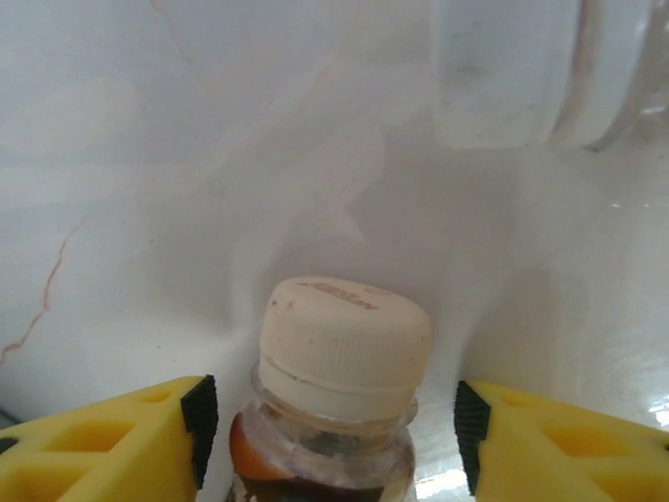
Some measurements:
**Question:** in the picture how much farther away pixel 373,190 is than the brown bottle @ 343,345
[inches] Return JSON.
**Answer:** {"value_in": 0.9}

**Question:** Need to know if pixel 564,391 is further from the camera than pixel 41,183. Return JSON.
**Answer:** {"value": false}

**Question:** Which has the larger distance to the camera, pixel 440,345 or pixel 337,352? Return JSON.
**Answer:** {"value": "pixel 440,345"}

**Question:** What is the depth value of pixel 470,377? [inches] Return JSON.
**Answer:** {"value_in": 3.7}

